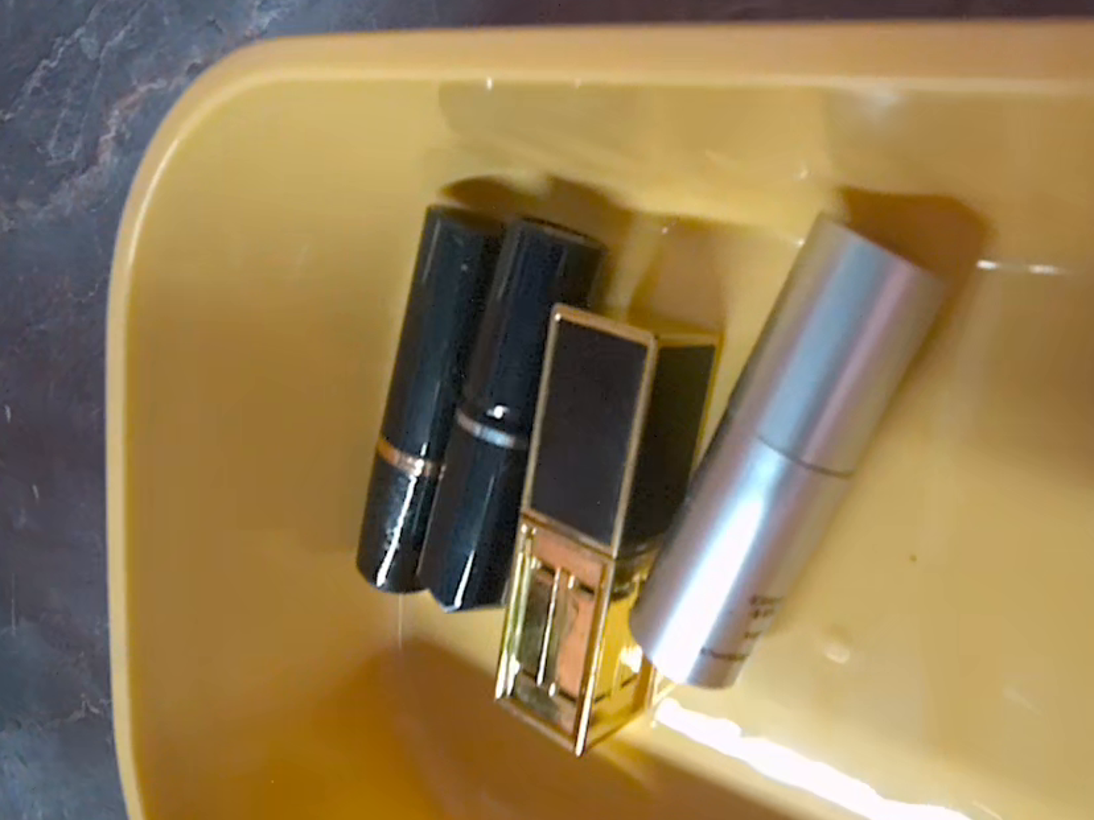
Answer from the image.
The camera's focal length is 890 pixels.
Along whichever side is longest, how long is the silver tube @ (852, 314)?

2.9 inches

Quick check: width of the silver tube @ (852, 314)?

0.9 inches

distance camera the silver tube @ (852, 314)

5.2 inches

